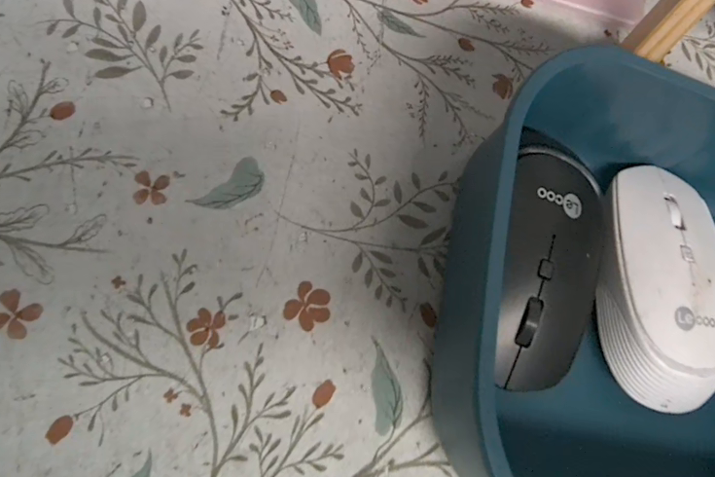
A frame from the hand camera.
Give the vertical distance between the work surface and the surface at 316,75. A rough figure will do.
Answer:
About 0 inches.
